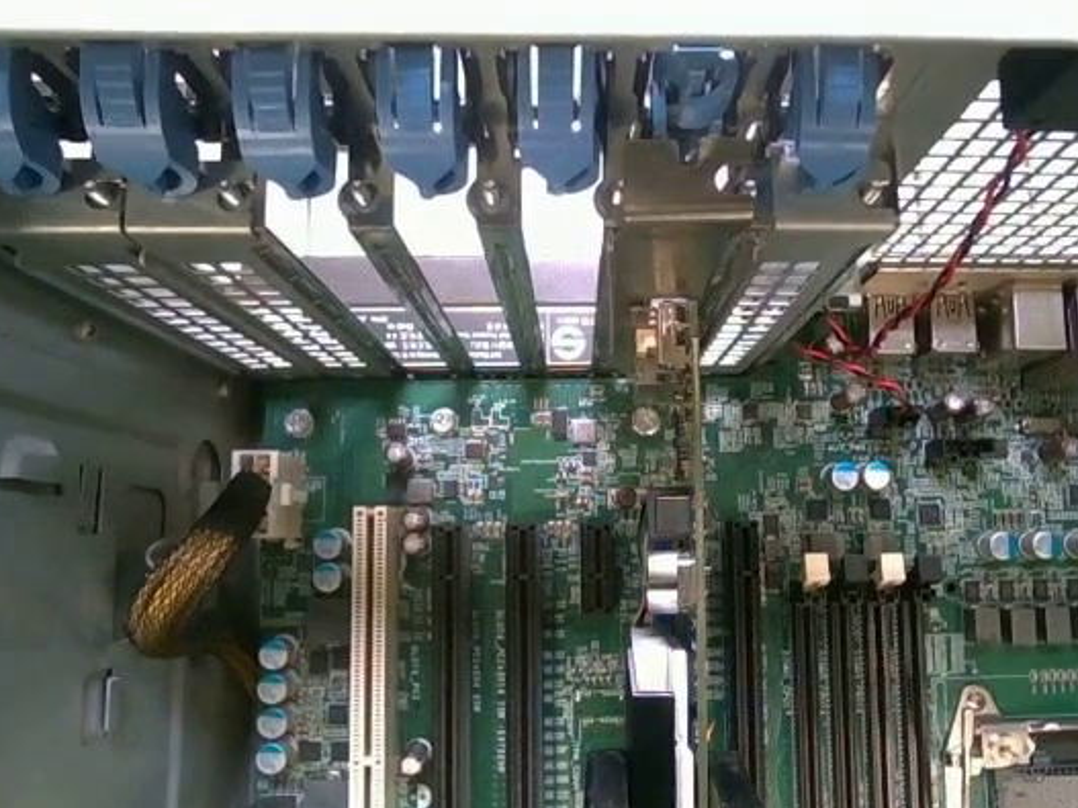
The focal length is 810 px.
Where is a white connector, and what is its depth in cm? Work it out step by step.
Pixel: (371, 659)
Edge pixels: (348, 670), (397, 671)
Size in the image = √((397 − 348)² + (671 − 670)²) = 49 px
True size ≈ 1.3 cm
Depth = focal length × true size / size in the image = 810 × 1.3 / 49 = 21.5 cm
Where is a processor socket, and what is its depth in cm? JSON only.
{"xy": [1062, 804], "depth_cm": 22.5}
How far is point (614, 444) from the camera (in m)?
0.23
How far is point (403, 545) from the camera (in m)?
0.22
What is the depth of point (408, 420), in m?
0.23
